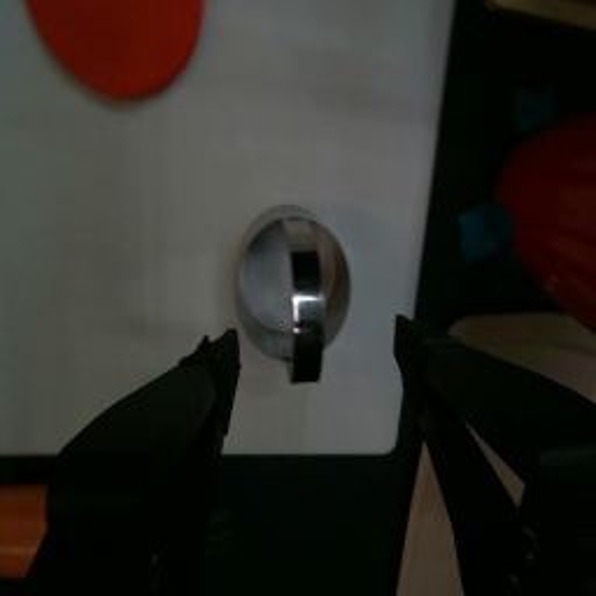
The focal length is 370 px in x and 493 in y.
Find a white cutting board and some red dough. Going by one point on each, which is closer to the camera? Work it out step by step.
White cutting board: at (140, 259), depth ≈ 20.6 cm
Red dough: at (117, 36), depth ≈ 18.0 cm
Comparison: 18.0 < 20.6
Closer to the camera: red dough
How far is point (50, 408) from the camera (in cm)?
21.3
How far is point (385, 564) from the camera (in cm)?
27.1
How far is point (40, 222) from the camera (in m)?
0.194
